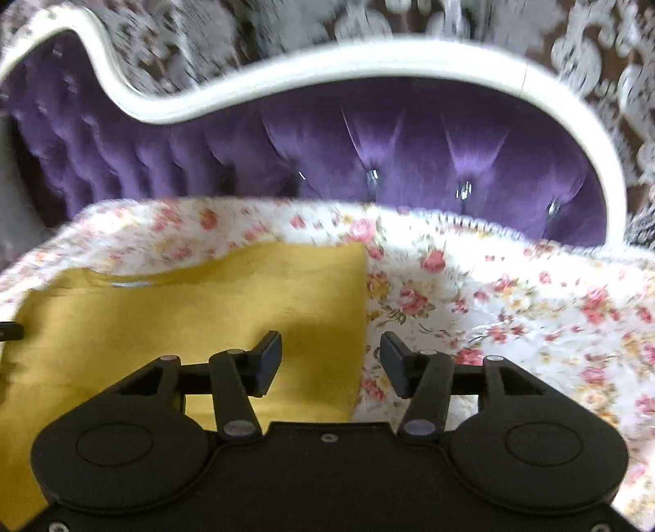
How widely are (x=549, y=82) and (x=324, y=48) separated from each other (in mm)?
243

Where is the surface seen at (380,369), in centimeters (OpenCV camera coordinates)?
(3.2, 6.3, 18.4)

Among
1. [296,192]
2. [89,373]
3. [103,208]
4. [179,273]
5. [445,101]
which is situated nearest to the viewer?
[89,373]

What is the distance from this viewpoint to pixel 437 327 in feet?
0.689

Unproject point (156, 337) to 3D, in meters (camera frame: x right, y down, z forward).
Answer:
(-0.139, 0.054, 0.213)

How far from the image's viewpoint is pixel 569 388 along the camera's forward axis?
0.154 metres

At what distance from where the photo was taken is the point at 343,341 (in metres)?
0.186

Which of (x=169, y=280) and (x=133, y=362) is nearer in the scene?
(x=133, y=362)

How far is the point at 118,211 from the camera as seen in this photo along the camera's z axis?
0.379m

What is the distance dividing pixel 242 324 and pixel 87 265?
0.272m

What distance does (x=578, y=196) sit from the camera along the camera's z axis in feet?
0.762

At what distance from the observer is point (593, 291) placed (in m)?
0.212

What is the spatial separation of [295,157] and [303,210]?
70 mm

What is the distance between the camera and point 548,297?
22.2 cm

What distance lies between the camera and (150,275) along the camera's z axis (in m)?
0.280

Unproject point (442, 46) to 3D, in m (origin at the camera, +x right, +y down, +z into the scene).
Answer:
(0.110, -0.221, 0.228)

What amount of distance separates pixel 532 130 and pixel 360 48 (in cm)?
19.4

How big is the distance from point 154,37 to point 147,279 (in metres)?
0.404

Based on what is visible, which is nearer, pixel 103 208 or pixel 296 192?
pixel 296 192

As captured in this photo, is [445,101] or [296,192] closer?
[445,101]

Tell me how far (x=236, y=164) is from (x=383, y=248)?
0.218 m

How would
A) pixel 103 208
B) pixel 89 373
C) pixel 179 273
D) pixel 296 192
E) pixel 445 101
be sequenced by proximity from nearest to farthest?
pixel 89 373, pixel 445 101, pixel 179 273, pixel 296 192, pixel 103 208

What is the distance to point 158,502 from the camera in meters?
0.032
